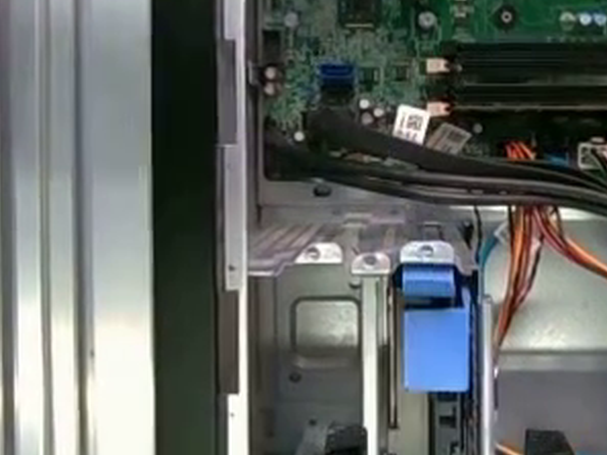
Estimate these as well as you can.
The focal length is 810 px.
Prompt: What's the depth to the disk at [438, 347], in meters? Format: JSON
Response: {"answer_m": 0.257}

Prompt: Between point [229, 339] and the drive cage at [305, 347], what's closest to the camera? Format: JSON
Response: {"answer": "point [229, 339]"}

Prompt: Ranking point [217, 123] and point [548, 407] by distance from the camera, which comes out farther? Format: JSON
Response: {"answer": "point [548, 407]"}

Prompt: Which is the far one, point [178, 384] or point [317, 331]? Format: JSON
Response: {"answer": "point [317, 331]"}

Prompt: Determine whether point [238, 121] or point [107, 154] is closer to the camera. Format: JSON
Response: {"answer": "point [238, 121]"}

Prompt: Measure how far the drive cage at [305, 347] and the disk at [438, 347] are from each other. (in meters) Format: JSON
Response: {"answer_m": 0.169}

